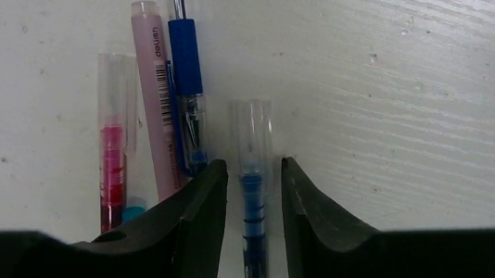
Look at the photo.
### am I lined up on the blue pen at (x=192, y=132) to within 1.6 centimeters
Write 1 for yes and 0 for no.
0

